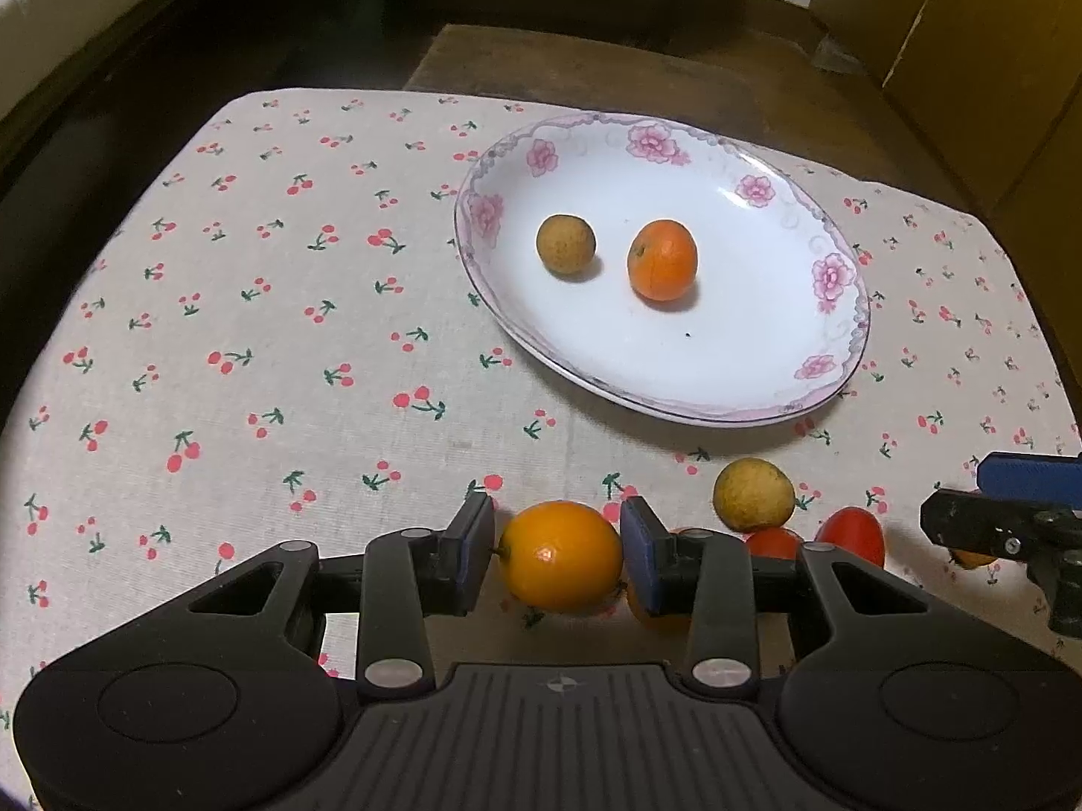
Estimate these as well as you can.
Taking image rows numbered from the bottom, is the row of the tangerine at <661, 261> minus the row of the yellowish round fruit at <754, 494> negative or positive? positive
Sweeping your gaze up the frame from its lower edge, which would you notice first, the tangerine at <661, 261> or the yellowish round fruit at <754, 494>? the yellowish round fruit
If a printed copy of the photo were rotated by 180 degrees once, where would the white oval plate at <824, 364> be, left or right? left
